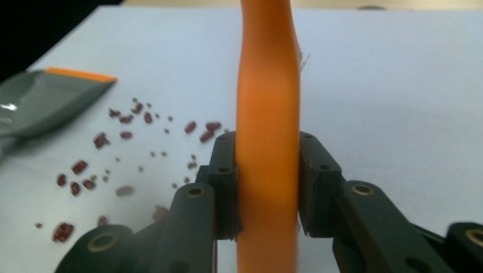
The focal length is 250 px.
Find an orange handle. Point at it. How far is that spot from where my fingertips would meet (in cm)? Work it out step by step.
Where the fingertips would meet: at (260, 150), depth ≈ 11.2 cm
Orange handle: at (269, 74), depth ≈ 7.8 cm
Ahead = object depth − fingertip depth = 7.8 − 11.2 = -3.4 cm
Right of the fingertips ≈ 0.0 cm
Down from the fingertips ≈ -2.6 cm
Straight-line distance = √(ahead² + right² + down²) = √((-3.4)² + 0.0² + (-2.6)²) = 4.3 cm
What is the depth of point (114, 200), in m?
0.241
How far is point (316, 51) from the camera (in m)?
0.292
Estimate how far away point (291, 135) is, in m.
0.081
